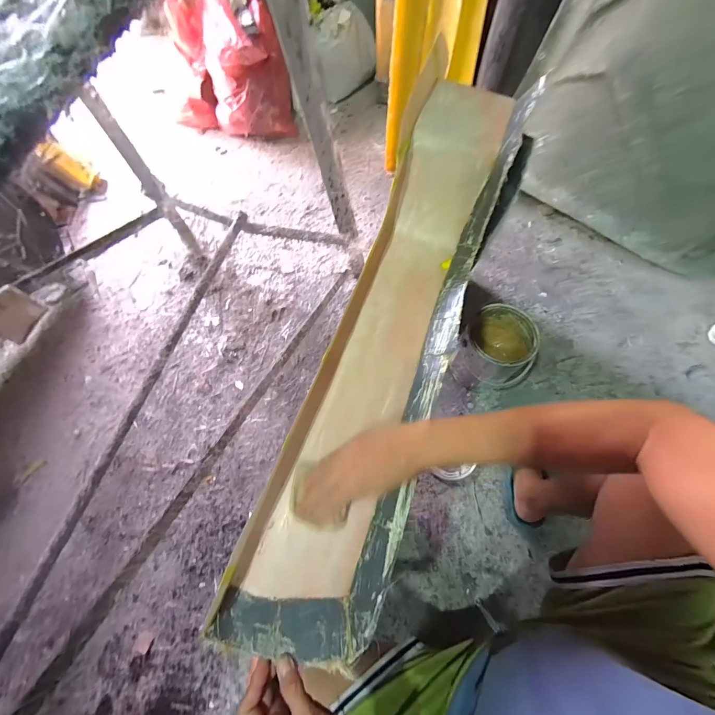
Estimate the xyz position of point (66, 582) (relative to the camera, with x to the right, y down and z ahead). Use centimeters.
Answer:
(-71.3, 55.2, 78.0)

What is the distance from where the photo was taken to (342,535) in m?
0.400

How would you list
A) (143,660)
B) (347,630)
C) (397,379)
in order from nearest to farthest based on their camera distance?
(347,630) < (397,379) < (143,660)

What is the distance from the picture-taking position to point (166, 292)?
1.081m

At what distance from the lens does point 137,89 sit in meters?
1.371

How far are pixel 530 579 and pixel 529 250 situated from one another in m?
0.935

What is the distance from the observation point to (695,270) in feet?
3.197

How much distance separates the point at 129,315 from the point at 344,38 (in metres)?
1.315

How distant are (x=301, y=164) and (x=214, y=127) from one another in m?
0.461

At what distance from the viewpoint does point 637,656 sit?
1.281 feet

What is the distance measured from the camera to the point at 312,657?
341 mm

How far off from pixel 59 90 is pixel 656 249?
4.317ft

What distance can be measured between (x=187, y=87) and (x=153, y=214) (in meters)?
0.740

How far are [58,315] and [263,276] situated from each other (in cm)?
71.4

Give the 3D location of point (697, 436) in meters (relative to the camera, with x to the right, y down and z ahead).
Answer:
(0.271, 0.064, 0.253)

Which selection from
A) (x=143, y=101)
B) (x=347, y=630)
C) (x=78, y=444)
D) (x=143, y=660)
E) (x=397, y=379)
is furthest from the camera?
(x=143, y=101)

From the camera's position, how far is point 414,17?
0.877 m

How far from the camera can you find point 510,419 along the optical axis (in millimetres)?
331

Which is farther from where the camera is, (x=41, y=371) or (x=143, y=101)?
(x=143, y=101)

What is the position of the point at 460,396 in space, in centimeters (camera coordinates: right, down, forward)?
(29.2, 11.2, 89.9)

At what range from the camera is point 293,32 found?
0.507 meters

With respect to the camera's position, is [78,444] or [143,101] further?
[143,101]
